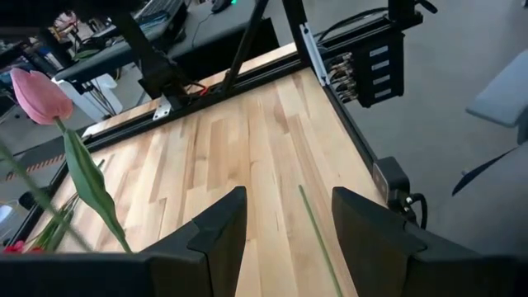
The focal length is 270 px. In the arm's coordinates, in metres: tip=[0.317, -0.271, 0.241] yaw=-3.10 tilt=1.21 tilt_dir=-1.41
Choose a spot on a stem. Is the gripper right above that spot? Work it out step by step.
Stem: at (318, 239)
Spot straight below the gripper: below the picture
Gap right in the picture ≈ -0.013 m
Gap up in the picture ≈ 0.117 m
Picture right, in the arm's axes = (cos(yaw), sin(yaw)) = (cos(-3.10), sin(-3.10)) = (-0.999, -0.042)
Picture up, in the arm's axes = (-sin(yaw), cos(yaw)) = (0.042, -0.999)
Move = gap right × picture right + gap up × picture up = -0.013 × (-0.999, -0.042) + 0.117 × (0.042, -0.999) = (0.018, -0.116) m
Goal = tip + move = (0.317, -0.271) + (0.018, -0.116) = (0.335, -0.387) m
Length of the move = √(0.018² + (-0.116)²) = 0.117 m
Lined up (within 0.02 m)? 0.117 ≥ 0.02, so no
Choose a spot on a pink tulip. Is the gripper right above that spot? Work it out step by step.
Pink tulip: at (37, 94)
Spot straight below the gripper: below the picture
Gap right in the picture ≈ -0.198 m
Gap up in the picture ≈ 0.124 m
Picture right, in the arm's axes = (cos(yaw), sin(yaw)) = (cos(-3.10), sin(-3.10)) = (-0.999, -0.042)
Picture up, in the arm's axes = (-sin(yaw), cos(yaw)) = (0.042, -0.999)
Move = gap right × picture right + gap up × picture up = -0.198 × (-0.999, -0.042) + 0.124 × (0.042, -0.999) = (0.203, -0.116) m
Goal = tip + move = (0.317, -0.271) + (0.203, -0.116) = (0.520, -0.387) m
Length of the move = √(0.203² + (-0.116)²) = 0.234 m
Lined up (within 0.02 m)? 0.234 ≥ 0.02, so no
